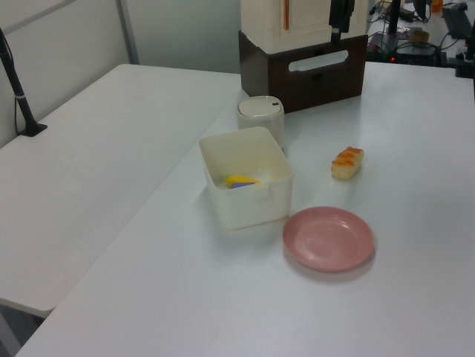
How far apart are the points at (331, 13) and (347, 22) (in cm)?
12.5
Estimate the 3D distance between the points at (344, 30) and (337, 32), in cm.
10.3
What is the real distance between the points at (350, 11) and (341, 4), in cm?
10.9
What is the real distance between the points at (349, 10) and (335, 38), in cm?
9.6
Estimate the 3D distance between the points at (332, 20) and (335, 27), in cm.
1.9
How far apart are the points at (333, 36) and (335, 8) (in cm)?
6.4
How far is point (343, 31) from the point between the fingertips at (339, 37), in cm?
4.4
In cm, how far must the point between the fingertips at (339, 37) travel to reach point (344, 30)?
4.5
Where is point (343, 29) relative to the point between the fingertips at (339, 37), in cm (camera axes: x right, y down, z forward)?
1.6, -3.0, 3.0
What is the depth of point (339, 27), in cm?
104.9
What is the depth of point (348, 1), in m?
1.039
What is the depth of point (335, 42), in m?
1.070
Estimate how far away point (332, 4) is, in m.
1.010
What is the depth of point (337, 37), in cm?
105.5
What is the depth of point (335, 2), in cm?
100.6
